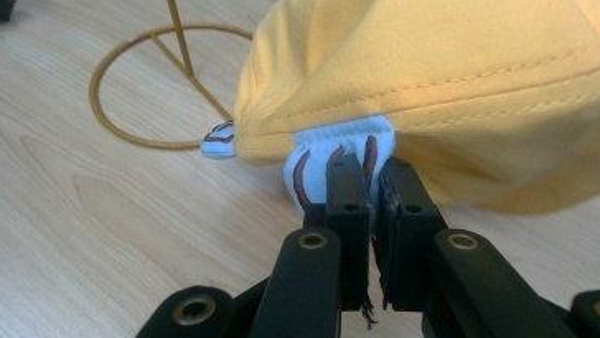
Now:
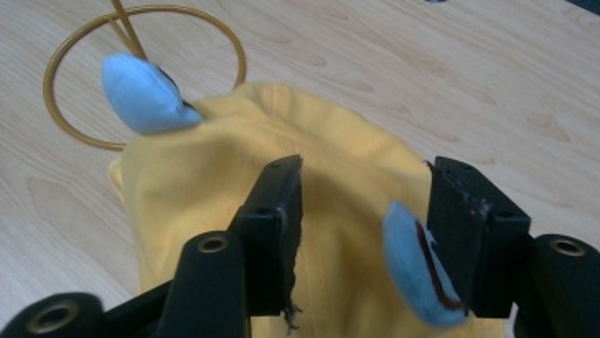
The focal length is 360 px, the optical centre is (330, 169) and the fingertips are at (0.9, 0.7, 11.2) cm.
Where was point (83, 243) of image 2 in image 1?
[130, 237]
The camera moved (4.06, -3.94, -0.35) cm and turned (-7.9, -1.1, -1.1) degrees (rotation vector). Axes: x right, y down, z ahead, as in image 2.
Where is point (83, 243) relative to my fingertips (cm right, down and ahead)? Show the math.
In image 1: (130, 237)
Lens distortion: small
Corrected for the turn = (130, 237) rotated by (7.9, 1.1, 1.1) degrees = (141, 182)
Parallax in y = 182 − 243 = -61 px
Pixels from centre = 182 − 169 = 13 px
Depth = (focal length × move down − pixels from centre × move ahead) ÷ parallax = (360 × (-3.94) − 13 × (-0.35)) ÷ (-61) = (-1418.4 − (-4.55)) ÷ (-61) = -1413.85 ÷ (-61) = 23.2 cm
Right of the camera ≈ -16.1 cm
Down from the camera ≈ 4.8 cm
From the fingertips = (right, down, depth) − fingertips = (-16.1, 4.8, 23.2) − (0.9, 0.7, 11.2) = (-17.0, 4.1, 12.0) cm
Would closing now pinch that exact spot? no
